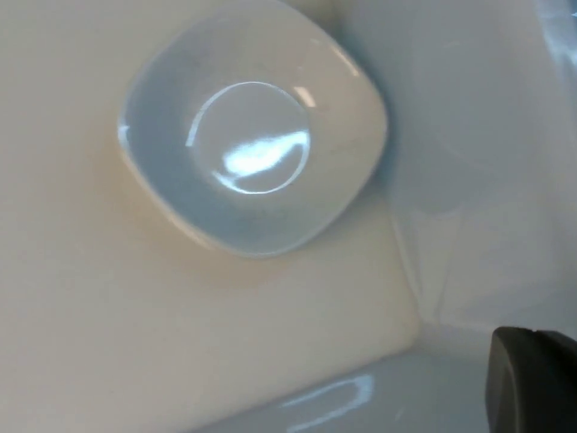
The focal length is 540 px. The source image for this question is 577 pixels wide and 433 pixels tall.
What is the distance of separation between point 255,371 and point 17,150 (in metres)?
0.170

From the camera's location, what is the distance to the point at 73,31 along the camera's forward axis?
310 millimetres

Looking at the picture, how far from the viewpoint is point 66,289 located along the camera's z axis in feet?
0.935

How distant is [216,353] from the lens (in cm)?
29.2

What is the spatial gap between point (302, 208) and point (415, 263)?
0.075 meters

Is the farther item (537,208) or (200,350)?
(200,350)

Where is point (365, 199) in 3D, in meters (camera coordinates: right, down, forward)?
(0.046, -0.010, 0.323)

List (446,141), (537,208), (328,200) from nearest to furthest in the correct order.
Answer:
(537,208), (446,141), (328,200)

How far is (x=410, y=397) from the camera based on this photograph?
11.91 inches

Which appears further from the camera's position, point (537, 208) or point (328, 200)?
point (328, 200)

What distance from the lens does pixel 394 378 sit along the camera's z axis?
0.304 meters

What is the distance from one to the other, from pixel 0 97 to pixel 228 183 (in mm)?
125

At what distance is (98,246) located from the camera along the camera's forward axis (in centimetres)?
29.2

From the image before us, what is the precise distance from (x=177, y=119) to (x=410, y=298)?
16.7 centimetres

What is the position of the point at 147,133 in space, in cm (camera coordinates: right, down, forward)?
(-7.3, -4.3, 28.9)

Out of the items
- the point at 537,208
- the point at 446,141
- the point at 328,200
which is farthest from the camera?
the point at 328,200

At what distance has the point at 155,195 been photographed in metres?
0.291

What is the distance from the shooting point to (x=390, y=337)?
12.16 inches

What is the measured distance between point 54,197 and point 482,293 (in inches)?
8.89

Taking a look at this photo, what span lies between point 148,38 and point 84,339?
0.169 metres

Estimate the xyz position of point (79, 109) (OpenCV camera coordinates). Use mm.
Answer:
(-112, -58, 304)

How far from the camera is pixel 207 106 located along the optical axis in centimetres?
31.0

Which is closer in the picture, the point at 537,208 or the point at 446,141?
the point at 537,208
